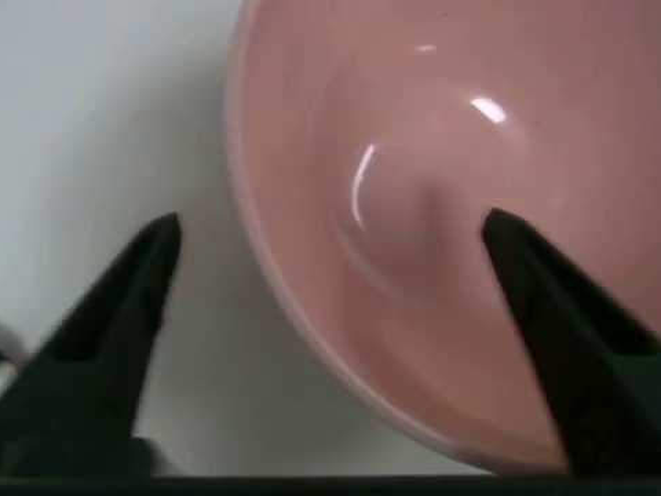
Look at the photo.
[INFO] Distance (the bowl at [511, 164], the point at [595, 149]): 2.6 cm
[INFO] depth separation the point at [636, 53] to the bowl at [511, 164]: 2.4 cm
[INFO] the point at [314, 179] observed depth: 15.1 cm
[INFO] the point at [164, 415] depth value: 15.7 cm
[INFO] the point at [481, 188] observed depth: 17.0 cm
